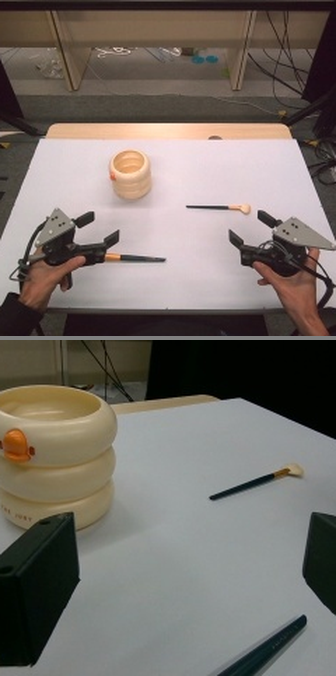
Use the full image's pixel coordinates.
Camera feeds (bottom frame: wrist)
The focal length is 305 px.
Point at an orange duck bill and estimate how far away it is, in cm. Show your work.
Pixel: (15, 445)
Opposite edges: (7, 432), (23, 460)
Apparent span = √((23 − 7)² + (460 − 432)²) = 32 px
Physical span ≈ 2.0 cm
Distance from the camera = focal length × physical span ÷ apparent span = 305 × 2.0 ÷ 32 = 19.1 cm
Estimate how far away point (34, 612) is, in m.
0.068
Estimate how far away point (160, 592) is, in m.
0.225
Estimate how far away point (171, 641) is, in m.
0.195
